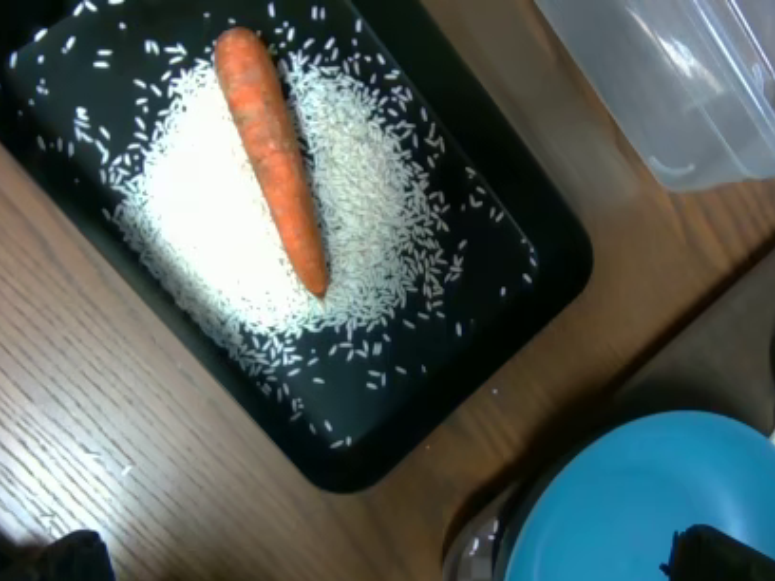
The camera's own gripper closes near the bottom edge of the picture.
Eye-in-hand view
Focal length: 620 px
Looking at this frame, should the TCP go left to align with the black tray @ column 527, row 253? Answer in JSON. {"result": false}
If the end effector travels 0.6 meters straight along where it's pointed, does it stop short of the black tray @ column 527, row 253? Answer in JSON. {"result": false}
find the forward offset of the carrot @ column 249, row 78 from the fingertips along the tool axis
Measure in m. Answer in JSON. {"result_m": 0.234}
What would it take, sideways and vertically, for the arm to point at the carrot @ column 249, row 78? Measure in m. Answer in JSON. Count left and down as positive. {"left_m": 0.062, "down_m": -0.057}
